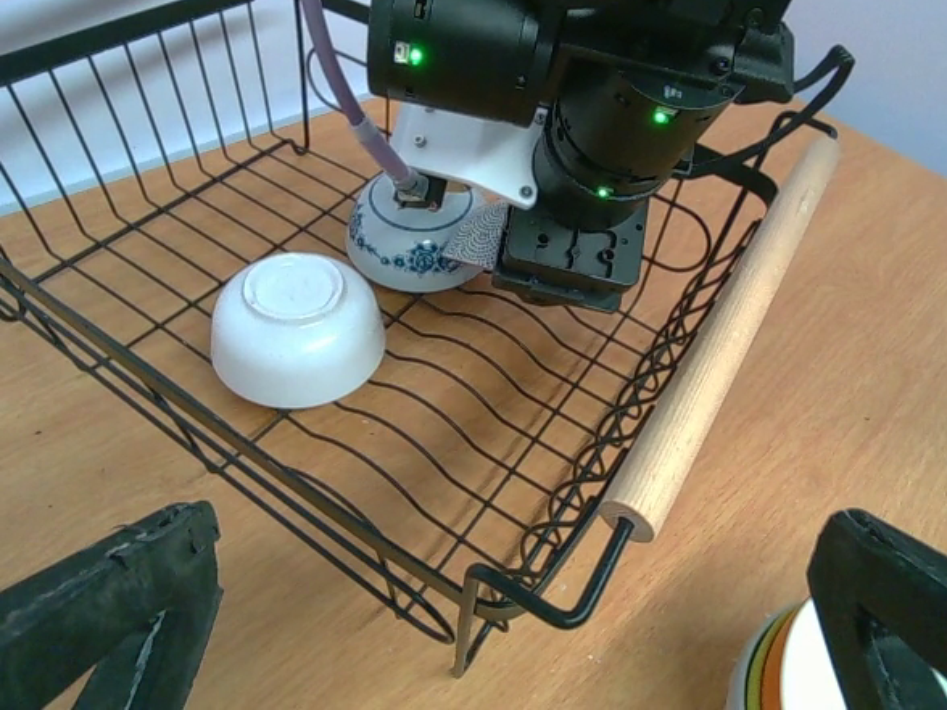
**Question:** is the white bowl seen at (298, 338) too far away for the fingertips if they can only reach 20 cm?
**Answer:** Yes

**Question:** to line up with the dish rack seen at (448, 485), should the gripper go left or right?
**Answer:** Left

**Question:** Assess: does a 30 cm forward motion of the gripper take the fingertips past the dish rack seen at (448, 485)?
**Answer:** Yes

**Question:** As seen in the frame, should the dish rack seen at (448, 485) be carried up or down to reach the white bowl seen at (298, 338)?
**Answer:** Up

